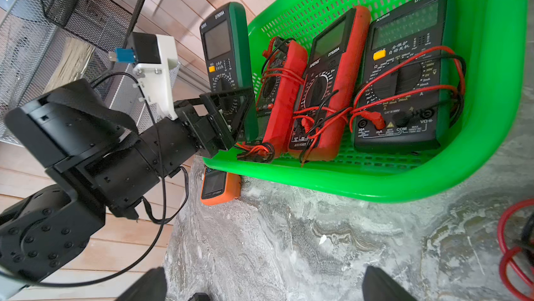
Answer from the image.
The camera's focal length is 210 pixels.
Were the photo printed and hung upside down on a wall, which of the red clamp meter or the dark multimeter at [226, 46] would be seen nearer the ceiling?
the red clamp meter

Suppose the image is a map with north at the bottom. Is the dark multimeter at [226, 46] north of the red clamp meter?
no

